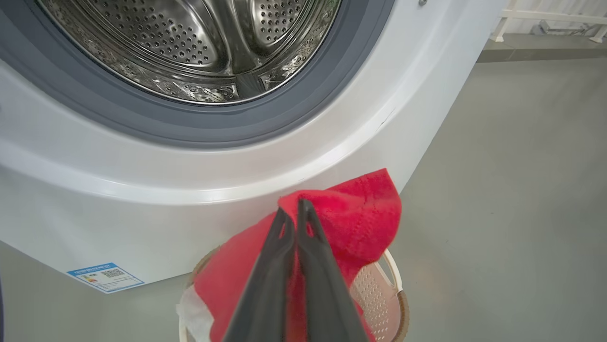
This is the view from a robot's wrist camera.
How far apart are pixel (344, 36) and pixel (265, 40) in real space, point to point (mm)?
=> 310 millimetres
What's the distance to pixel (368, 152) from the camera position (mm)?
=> 334 millimetres
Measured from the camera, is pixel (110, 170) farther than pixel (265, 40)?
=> No
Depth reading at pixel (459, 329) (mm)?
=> 402 millimetres
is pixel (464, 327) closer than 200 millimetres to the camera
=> No
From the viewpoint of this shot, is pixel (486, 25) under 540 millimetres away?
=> Yes
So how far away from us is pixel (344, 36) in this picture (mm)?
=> 237 millimetres
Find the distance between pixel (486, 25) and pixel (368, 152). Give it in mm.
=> 191 millimetres
